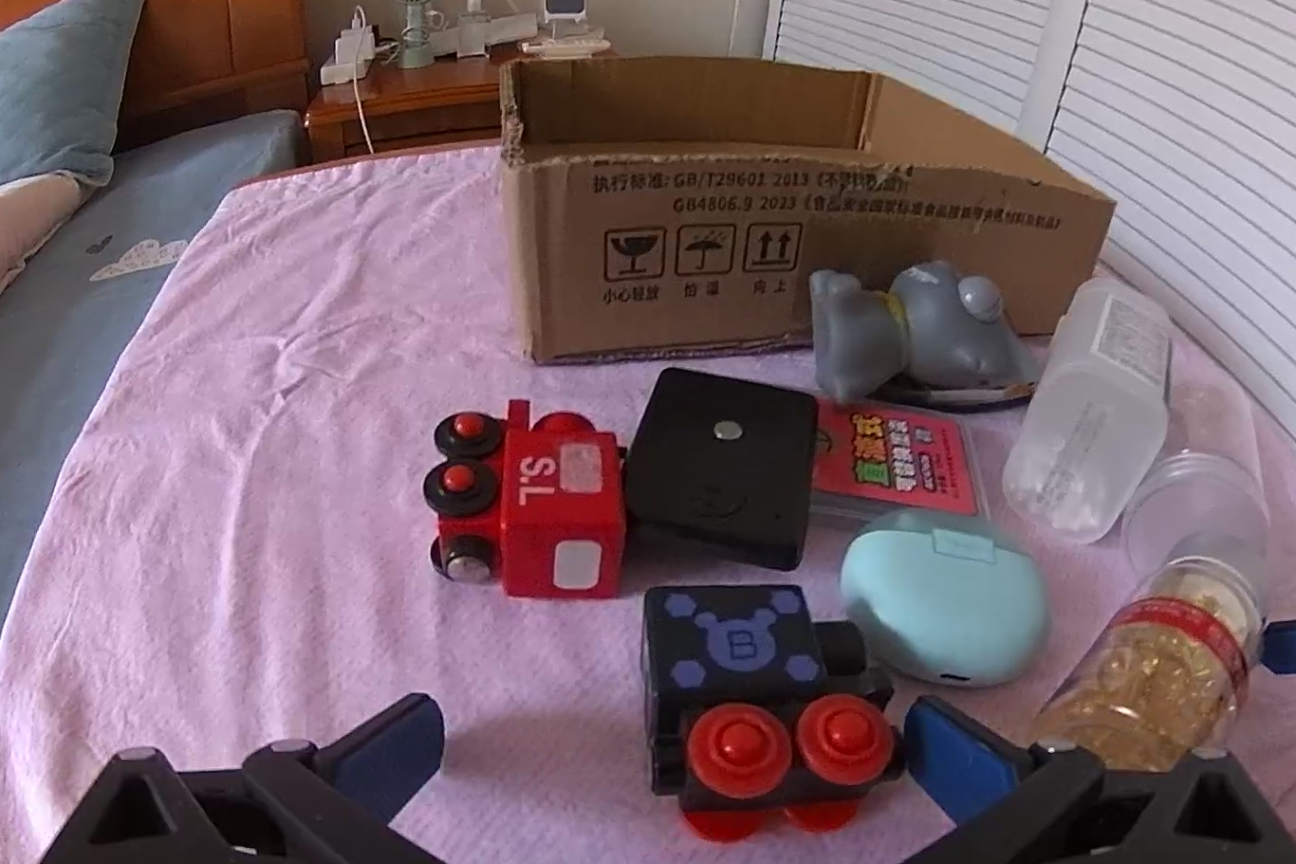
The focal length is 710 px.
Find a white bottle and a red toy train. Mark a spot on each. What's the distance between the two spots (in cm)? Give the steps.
White bottle: at (1097, 416), depth ≈ 17.8 cm
Red toy train: at (527, 502), depth ≈ 16.3 cm
Gap across the image ≈ 16.0 cm
Depth gap = 17.8 - 16.3 = 1.5 cm
Total distance = √(gap across the image² + depth gap²) = √(16.0² + 1.5²) = 16.1 cm
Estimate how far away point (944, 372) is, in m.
0.215
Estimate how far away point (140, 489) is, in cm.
19.4
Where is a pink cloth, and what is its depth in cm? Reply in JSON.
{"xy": [227, 583], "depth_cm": 17.2}
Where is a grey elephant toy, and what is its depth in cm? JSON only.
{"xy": [938, 326], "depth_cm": 20.7}
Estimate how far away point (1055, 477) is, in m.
0.198
